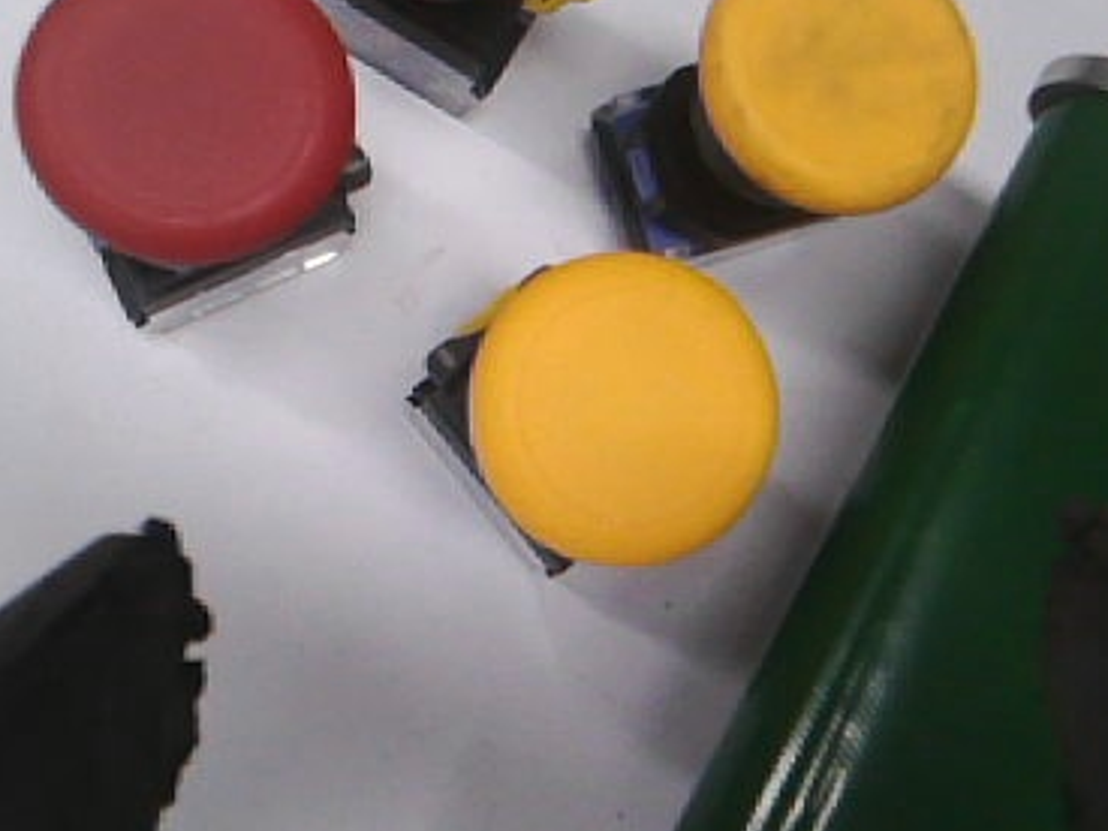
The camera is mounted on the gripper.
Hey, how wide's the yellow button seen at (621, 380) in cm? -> 3.8 cm.
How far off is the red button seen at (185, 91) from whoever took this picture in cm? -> 17.2 cm.
